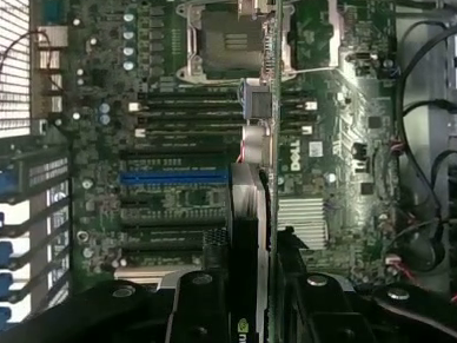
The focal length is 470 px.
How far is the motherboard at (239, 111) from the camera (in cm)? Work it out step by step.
Real size ≈ 29.5 cm
Opposite edges: (50, 115), (392, 108)
Size in pixels = √((392 − 50)² + (115 − 108)²) = 342 px
Depth = focal length × real size ÷ size in pixels = 470 × 29.5 ÷ 342 = 40.5 cm
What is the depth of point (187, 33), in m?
0.398
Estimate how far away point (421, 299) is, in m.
0.097
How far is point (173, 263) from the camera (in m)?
0.396
